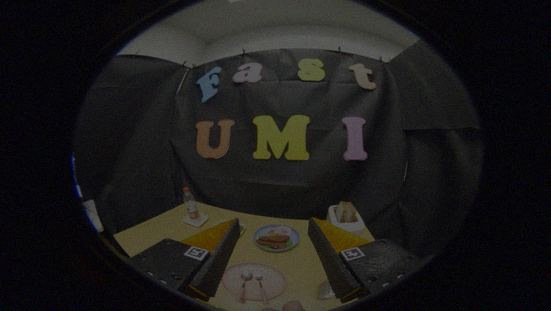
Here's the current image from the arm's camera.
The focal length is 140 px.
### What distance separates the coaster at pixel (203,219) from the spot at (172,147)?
Roughly 73.4 cm in a straight line.

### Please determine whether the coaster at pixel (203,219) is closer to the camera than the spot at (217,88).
Yes.

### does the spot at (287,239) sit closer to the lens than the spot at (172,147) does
Yes.

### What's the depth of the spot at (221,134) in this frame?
Maybe 86.4 cm.

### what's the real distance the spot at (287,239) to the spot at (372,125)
roughly 88.6 cm

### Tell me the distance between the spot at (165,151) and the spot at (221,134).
I get 53.0 cm.

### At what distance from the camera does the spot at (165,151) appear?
Its depth is about 81.5 cm.

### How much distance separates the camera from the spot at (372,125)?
Maybe 72.7 cm.

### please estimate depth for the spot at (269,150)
About 83.7 cm from the camera.

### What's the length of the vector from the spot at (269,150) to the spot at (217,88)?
My estimate is 71.5 cm.

